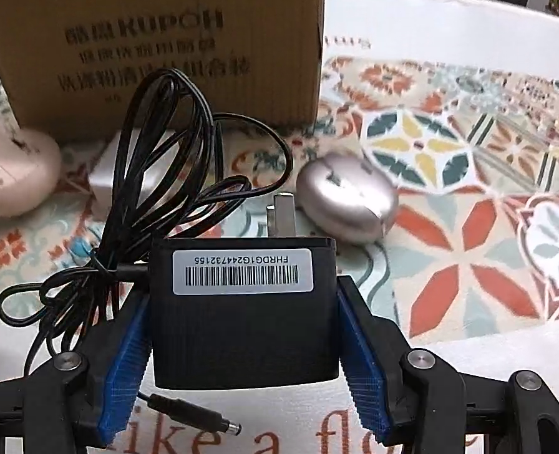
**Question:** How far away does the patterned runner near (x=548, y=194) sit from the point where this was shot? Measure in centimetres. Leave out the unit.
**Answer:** 23.3

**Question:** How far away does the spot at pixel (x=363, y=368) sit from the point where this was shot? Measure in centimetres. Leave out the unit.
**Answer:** 8.6

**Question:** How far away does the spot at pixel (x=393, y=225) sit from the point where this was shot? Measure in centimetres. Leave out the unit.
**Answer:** 21.6

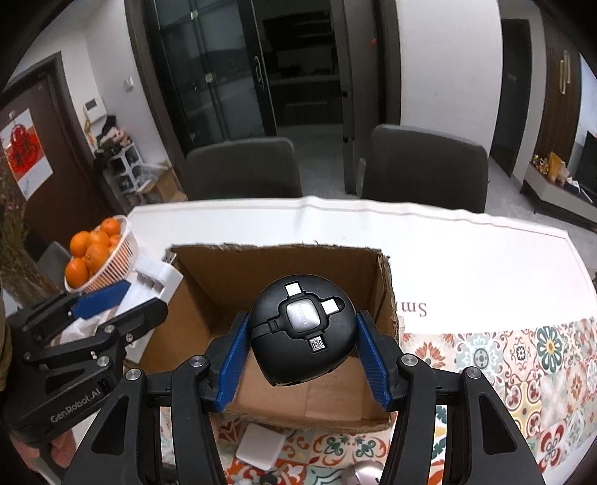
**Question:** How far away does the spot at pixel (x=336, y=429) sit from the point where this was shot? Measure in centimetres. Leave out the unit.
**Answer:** 10.8

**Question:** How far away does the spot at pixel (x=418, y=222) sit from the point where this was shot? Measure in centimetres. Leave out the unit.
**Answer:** 41.6

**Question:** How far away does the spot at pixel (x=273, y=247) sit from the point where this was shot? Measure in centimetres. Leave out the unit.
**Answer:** 20.9

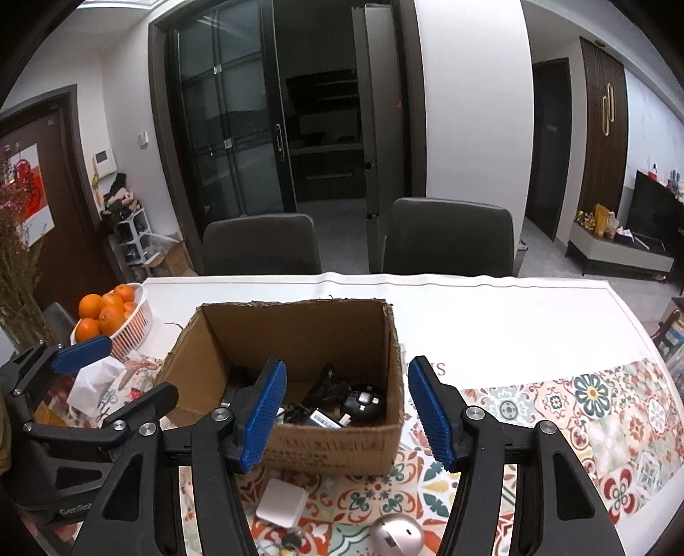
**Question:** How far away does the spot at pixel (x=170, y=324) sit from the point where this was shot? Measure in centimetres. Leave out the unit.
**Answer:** 49.8

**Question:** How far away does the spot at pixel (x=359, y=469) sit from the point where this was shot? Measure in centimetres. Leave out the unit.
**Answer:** 22.3

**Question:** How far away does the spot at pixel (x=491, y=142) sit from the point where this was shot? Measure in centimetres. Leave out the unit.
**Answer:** 98.0

